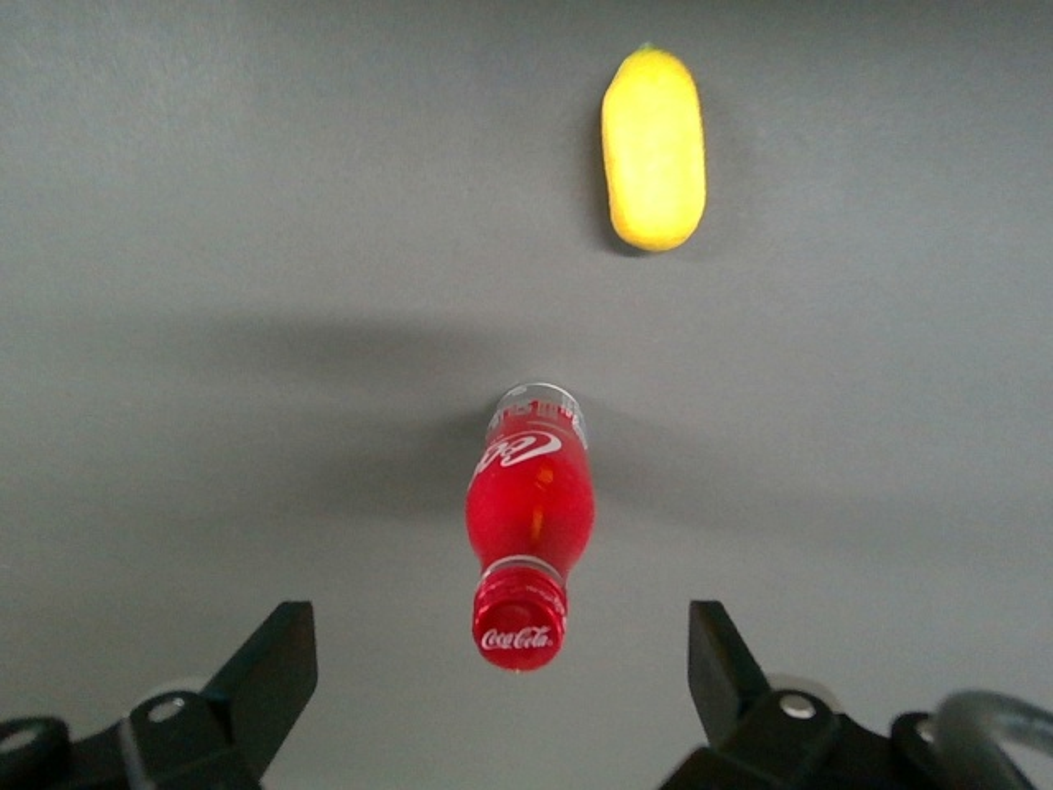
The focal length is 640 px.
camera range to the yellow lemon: 0.266 m.
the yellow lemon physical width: 0.044 m.
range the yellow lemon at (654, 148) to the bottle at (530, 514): 0.161 m.
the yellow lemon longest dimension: 0.087 m.
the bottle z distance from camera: 0.215 m.
